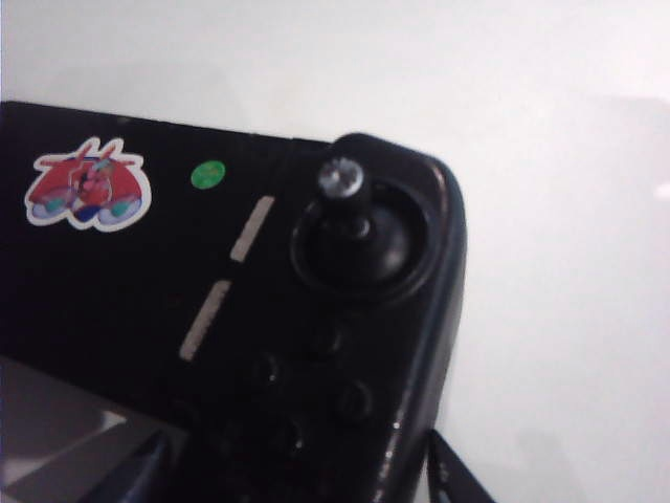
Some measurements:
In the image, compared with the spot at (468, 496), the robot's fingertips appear higher.
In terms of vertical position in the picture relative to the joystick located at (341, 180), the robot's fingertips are further down.
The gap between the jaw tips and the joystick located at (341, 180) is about 5.2 centimetres.
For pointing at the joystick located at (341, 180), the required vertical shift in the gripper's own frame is up.
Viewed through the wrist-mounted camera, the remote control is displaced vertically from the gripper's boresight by 1.5 centimetres up.
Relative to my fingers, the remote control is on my left.
